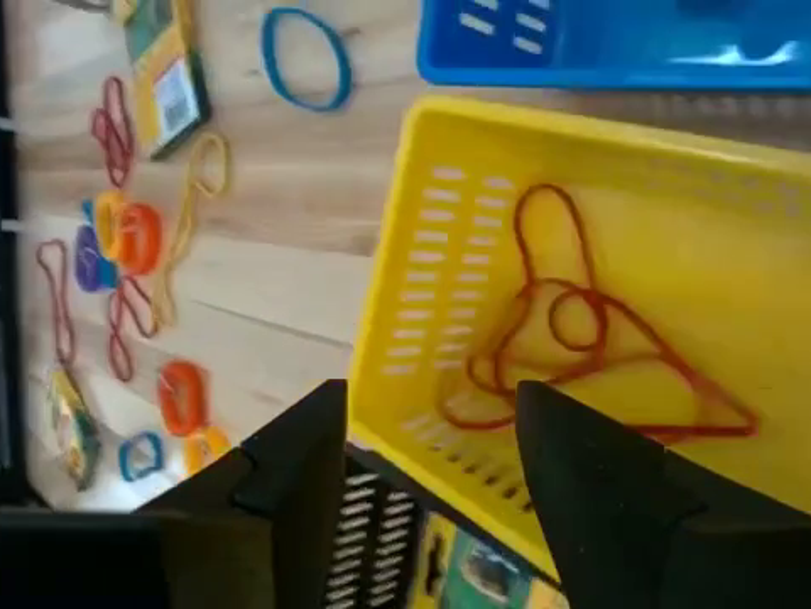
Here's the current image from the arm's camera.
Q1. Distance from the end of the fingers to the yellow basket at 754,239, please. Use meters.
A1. 0.113 meters.

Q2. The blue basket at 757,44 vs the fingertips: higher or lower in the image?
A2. Higher.

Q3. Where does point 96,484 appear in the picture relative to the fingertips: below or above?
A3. Below.

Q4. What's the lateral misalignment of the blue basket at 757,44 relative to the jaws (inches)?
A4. Right 3.7 inches.

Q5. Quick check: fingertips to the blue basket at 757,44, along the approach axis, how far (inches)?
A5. 2.9 inches.

